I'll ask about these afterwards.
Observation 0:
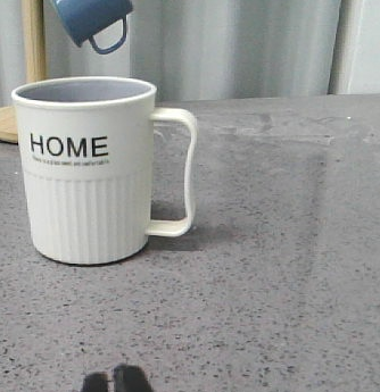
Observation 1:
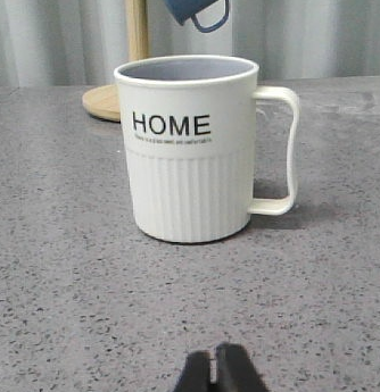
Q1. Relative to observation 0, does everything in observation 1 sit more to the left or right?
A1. right

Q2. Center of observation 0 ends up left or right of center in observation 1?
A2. right

